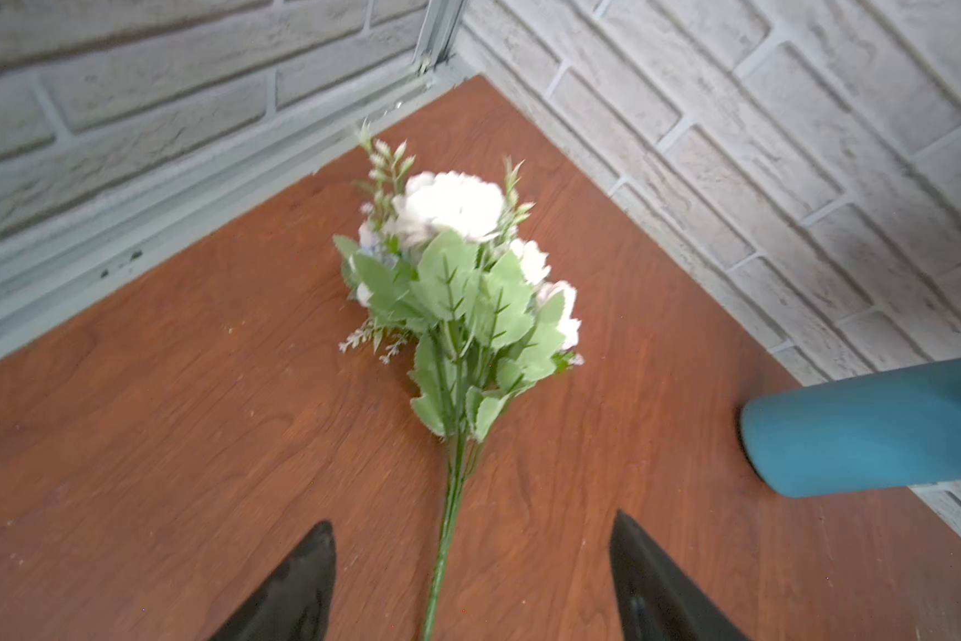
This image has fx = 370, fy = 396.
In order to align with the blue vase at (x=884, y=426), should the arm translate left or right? Right, that's it.
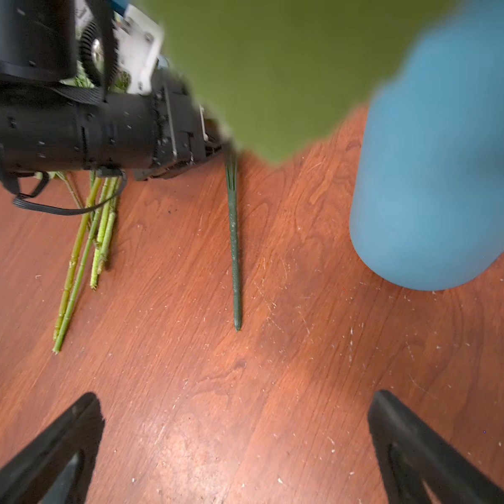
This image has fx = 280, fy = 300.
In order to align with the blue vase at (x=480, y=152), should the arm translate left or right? Right, that's it.
